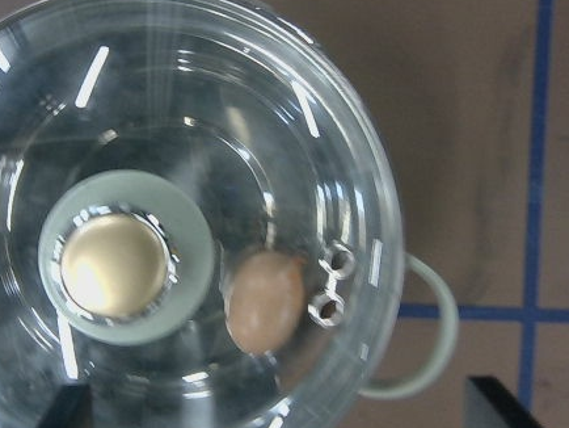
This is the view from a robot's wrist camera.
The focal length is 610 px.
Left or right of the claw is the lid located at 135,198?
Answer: Left
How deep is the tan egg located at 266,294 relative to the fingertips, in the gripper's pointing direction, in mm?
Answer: 137 mm
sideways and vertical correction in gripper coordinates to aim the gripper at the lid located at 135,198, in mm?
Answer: 47 mm left and 41 mm up
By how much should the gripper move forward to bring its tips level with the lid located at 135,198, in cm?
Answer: 7.5 cm
